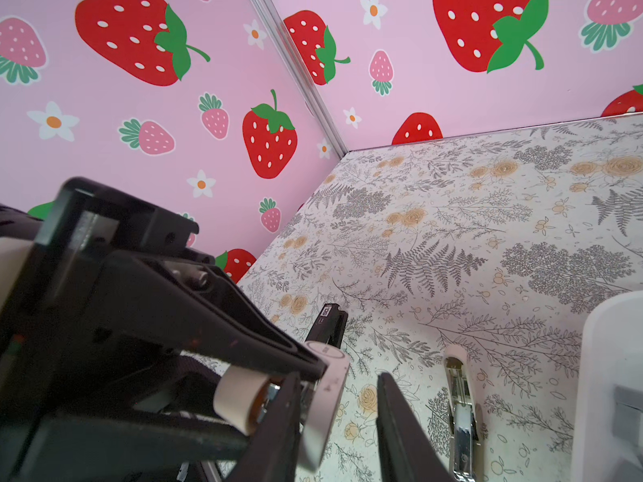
From where the camera stands, is pixel (415, 53) or pixel (100, 365) closer? Answer in JSON.
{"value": "pixel (100, 365)"}
From where the camera stands, is pixel (356, 83) or pixel (467, 298) closer? Answer in JSON.
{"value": "pixel (467, 298)"}
From where the camera stands, is pixel (410, 323) or pixel (463, 179) closer? Answer in JSON.
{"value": "pixel (410, 323)"}
Estimate the distance from the camera to pixel (631, 410). Measure in meters. Answer in JSON.
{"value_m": 0.201}
Pixel (356, 83) to pixel (100, 365), how far in meters? Answer in JSON.
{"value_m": 0.767}
How far is pixel (463, 179) located from pixel (631, 410) in meters? Answer in JSON.
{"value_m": 0.377}
